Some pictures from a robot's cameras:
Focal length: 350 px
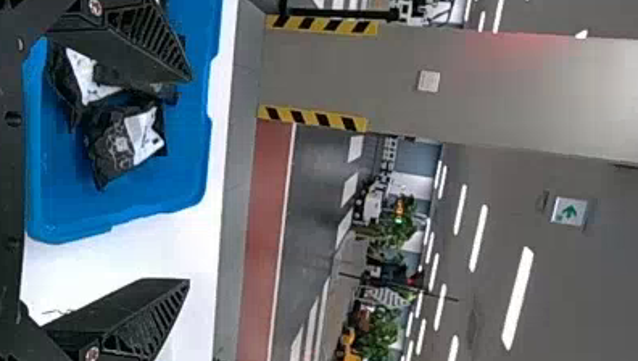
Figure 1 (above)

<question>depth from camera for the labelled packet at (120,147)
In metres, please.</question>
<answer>I'd say 0.37 meters.</answer>
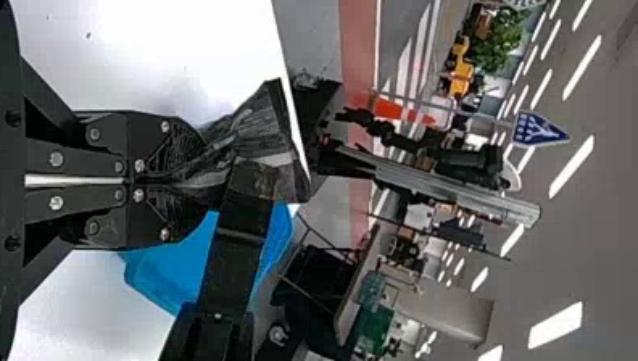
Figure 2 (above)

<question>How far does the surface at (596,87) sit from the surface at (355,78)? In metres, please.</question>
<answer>About 4.25 meters.</answer>
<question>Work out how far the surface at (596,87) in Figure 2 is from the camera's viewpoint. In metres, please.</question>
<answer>5.18 meters.</answer>
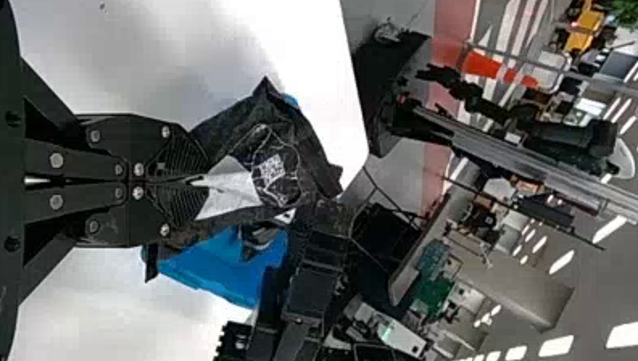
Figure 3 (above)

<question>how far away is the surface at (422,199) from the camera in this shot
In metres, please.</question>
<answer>Approximately 5.13 meters.</answer>
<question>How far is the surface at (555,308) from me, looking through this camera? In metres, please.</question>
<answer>I'd estimate 6.06 meters.</answer>
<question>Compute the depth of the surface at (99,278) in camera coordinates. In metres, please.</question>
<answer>I'd estimate 0.39 meters.</answer>
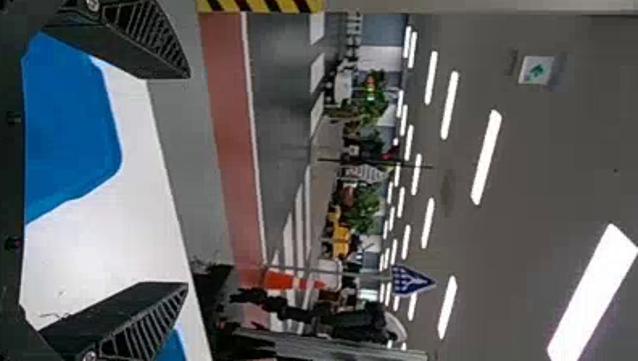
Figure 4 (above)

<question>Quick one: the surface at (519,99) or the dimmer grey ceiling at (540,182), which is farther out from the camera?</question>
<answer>That would be the surface at (519,99).</answer>
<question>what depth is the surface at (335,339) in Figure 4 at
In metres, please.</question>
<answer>2.04 meters from the camera.</answer>
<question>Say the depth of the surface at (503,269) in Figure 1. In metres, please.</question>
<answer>4.95 meters.</answer>
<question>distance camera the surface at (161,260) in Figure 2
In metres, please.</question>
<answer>Somewhere near 0.49 meters.</answer>
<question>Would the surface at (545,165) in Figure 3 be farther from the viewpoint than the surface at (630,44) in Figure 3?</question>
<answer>Nope</answer>
